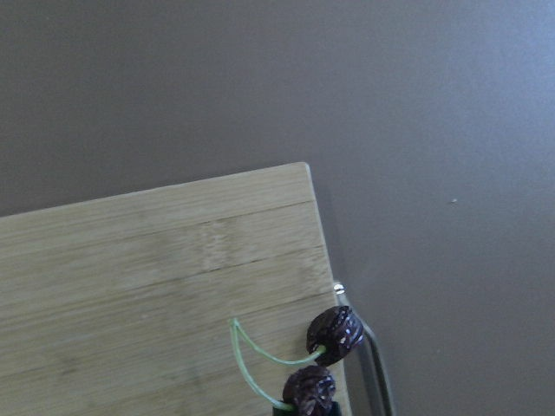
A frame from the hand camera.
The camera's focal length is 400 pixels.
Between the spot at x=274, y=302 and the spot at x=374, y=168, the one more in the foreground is the spot at x=274, y=302.
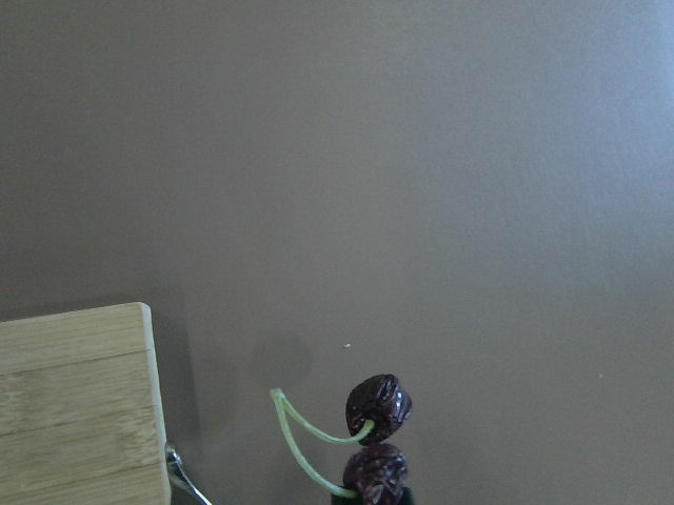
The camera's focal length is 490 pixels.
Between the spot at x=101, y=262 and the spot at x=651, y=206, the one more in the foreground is the spot at x=101, y=262.
